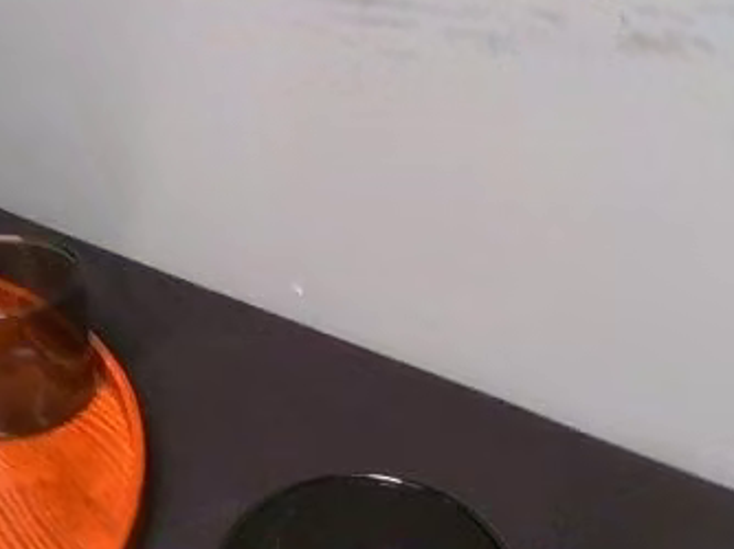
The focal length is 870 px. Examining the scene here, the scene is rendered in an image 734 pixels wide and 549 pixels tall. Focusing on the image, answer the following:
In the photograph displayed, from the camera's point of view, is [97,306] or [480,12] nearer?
[480,12]

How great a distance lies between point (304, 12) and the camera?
1.280 ft

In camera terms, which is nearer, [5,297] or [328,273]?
[5,297]

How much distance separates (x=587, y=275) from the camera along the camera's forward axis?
1.203 feet

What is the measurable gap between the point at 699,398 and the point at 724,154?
102mm

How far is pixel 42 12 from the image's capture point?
46.9 cm

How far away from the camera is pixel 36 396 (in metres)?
0.334

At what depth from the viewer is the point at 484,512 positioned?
33.0cm

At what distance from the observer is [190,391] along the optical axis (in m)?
0.382

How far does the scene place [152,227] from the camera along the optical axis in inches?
19.11

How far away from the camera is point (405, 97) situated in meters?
0.381

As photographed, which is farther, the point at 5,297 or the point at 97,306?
the point at 97,306

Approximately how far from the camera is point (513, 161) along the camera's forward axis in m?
0.367

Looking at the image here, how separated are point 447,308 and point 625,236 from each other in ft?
0.297

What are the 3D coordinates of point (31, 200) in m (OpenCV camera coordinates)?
(-0.207, -0.045, 0.532)

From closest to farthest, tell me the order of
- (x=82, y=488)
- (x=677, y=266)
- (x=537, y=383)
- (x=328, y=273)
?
(x=82, y=488), (x=677, y=266), (x=537, y=383), (x=328, y=273)

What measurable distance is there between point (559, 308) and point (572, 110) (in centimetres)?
8.5

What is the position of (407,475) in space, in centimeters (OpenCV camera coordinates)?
(1.6, 8.1, 34.6)

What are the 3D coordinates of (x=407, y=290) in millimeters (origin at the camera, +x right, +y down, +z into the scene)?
(19, 8, 414)

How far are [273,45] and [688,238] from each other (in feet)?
0.659

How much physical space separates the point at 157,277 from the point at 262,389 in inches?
4.76

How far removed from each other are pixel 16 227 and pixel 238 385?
212 mm

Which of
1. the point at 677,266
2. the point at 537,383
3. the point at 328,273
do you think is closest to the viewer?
the point at 677,266
